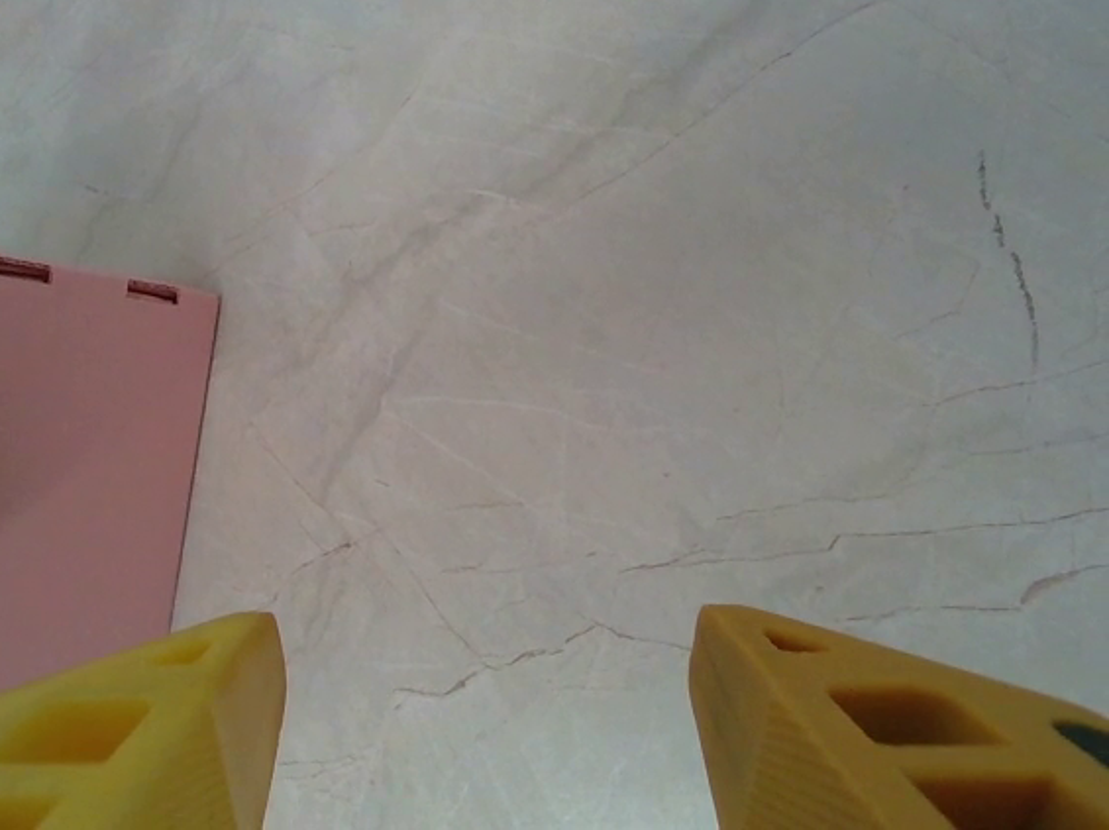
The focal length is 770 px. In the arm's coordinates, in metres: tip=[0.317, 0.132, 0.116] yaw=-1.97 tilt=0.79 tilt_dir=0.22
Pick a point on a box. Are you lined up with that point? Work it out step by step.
Box: at (30, 458)
Spot straight below the gripper: (707, 567)
Gap right in the image ≈ -0.175 m
Gap up in the image ≈ 0.029 m
Image right, in the arm's axes = (cos(yaw), sin(yaw)) = (cos(-1.97), sin(-1.97)) = (-0.389, -0.921)
Image up, in the arm's axes = (-sin(yaw), cos(yaw)) = (0.921, -0.389)
Move = gap right × image right + gap up × image up = -0.175 × (-0.389, -0.921) + 0.029 × (0.921, -0.389) = (0.095, 0.150) m
Goal = tip + move = (0.317, 0.132) + (0.095, 0.150) = (0.412, 0.282) m
Length of the move = √(0.095² + 0.150²) = 0.178 m
Lined up (within 0.02 m)? 0.178 ≥ 0.02, so no
